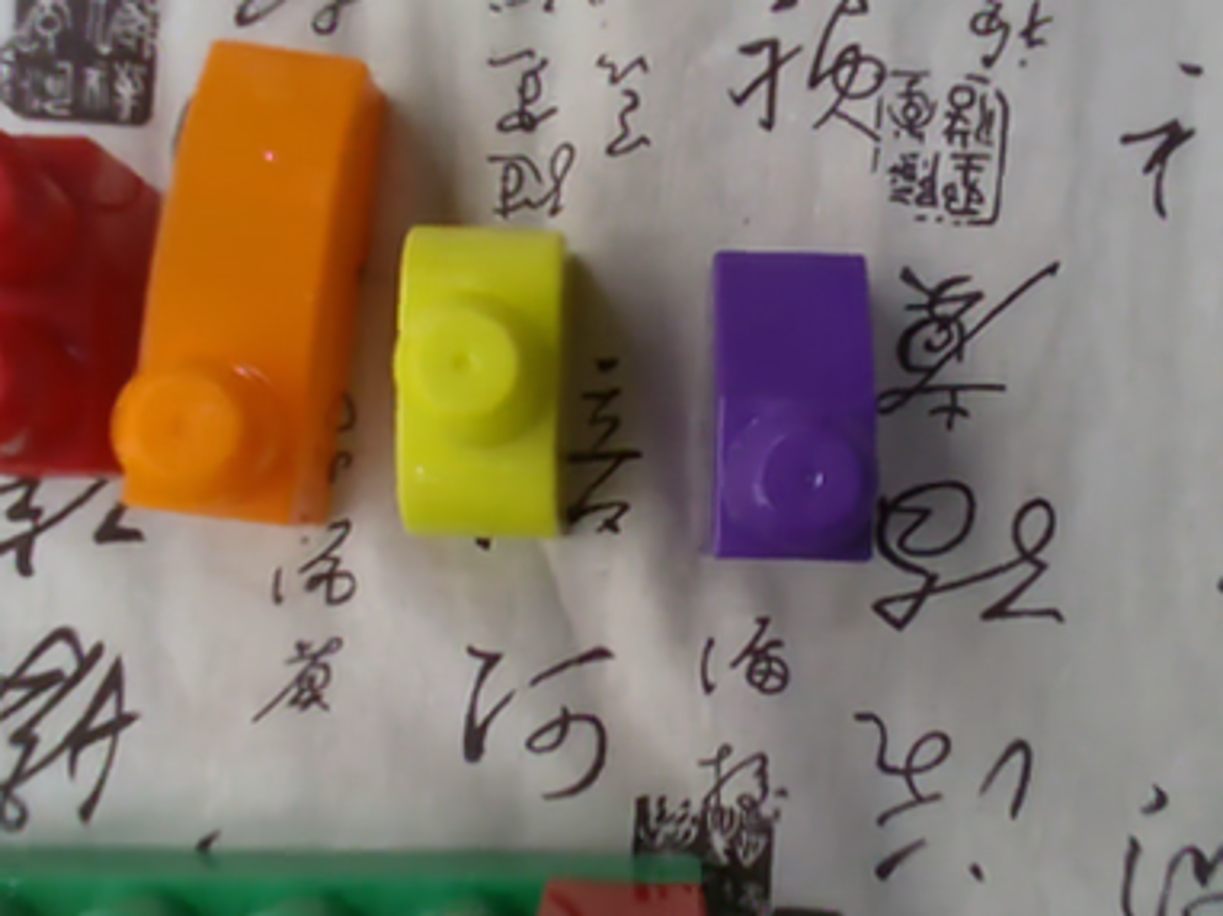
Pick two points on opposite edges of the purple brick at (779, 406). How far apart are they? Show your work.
True size ≈ 3.0 cm
Endpoints: (718, 406), (875, 406)
Apparent size = 875 − 718 = 157 px
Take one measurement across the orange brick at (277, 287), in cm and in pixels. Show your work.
True size ≈ 3.8 cm
Endpoints: (154, 270), (354, 299)
Apparent size = √((354 − 154)² + (299 − 270)²) = 202 px
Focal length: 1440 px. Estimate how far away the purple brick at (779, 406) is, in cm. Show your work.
Depth = focal length × true size ÷ apparent size = 1440 × 3.0 ÷ 157 = 27.5 cm
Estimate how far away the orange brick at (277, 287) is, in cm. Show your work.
Depth = focal length × true size ÷ apparent size = 1440 × 3.8 ÷ 202 = 27.1 cm
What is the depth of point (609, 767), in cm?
30.6
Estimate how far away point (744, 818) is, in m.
0.31
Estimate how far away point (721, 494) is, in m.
0.27
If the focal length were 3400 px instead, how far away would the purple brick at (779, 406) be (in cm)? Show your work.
Depth = focal length × true size ÷ apparent size = 3400 × 3.0 ÷ 157 = 65.0 cm
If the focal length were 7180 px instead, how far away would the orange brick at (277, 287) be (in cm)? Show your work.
Depth = focal length × true size ÷ apparent size = 7180 × 3.8 ÷ 202 = 135.1 cm
